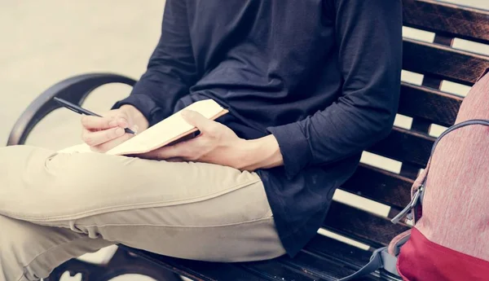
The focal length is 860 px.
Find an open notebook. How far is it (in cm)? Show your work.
Pixel: (160, 132)
Edge pixels: (58, 151), (224, 109)
Size in pixels = √((224 − 58)² + (151 − 109)²) = 171 px
Actual size ≈ 25.2 cm
Depth = focal length × actual size / size in pixels = 860 × 25.2 / 171 = 126.7 cm
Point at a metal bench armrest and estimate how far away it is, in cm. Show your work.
Pixel: (61, 91)
Edge pixels: (9, 137), (120, 75)
Size in pixels = √((120 − 9)² + (137 − 75)²) = 127 px
Actual size ≈ 21.1 cm
Depth = focal length × actual size / size in pixels = 860 × 21.1 / 127 = 142.9 cm
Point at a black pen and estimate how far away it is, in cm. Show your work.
Pixel: (83, 111)
Edge pixels: (54, 98), (135, 133)
Size in pixels = √((135 − 54)² + (133 − 98)²) = 88 px
Actual size ≈ 14.0 cm
Depth = focal length × actual size / size in pixels = 860 × 14.0 / 88 = 136.8 cm
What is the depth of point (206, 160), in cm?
130.0
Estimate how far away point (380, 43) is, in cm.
120.5
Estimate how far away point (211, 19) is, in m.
1.380
